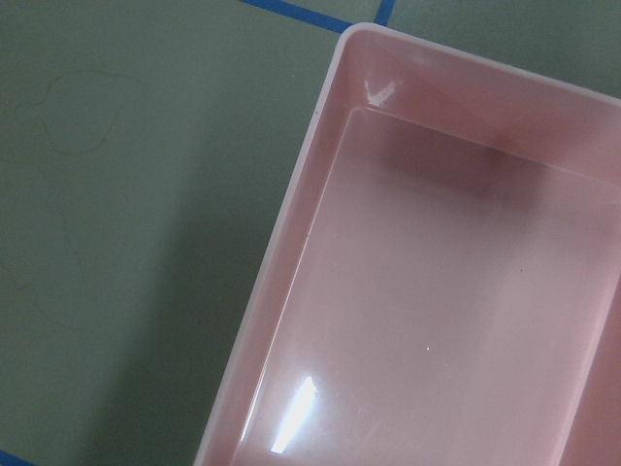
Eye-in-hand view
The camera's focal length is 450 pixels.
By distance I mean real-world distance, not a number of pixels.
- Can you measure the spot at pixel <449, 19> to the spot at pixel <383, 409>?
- 29.1 cm
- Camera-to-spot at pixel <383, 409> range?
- 32.4 cm
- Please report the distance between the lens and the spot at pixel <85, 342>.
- 34.2 cm
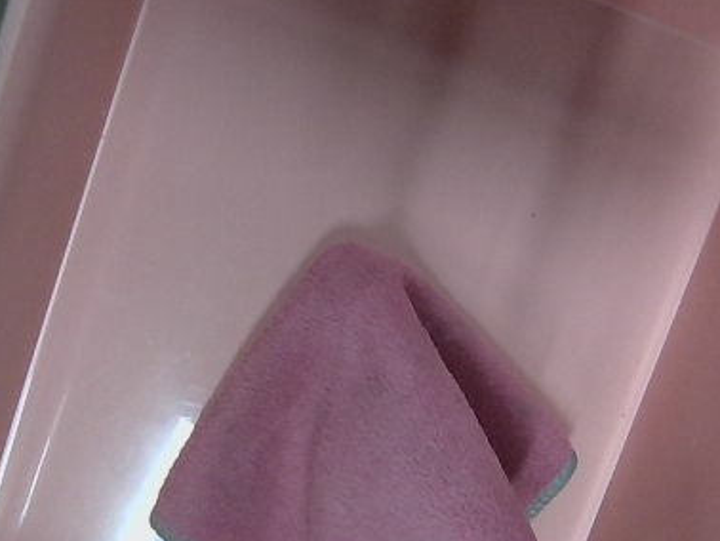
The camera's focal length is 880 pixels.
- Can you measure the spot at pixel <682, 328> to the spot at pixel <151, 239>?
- 19.8 cm
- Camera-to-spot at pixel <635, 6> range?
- 31.8 cm
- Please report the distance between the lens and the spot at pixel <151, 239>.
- 31.2 cm
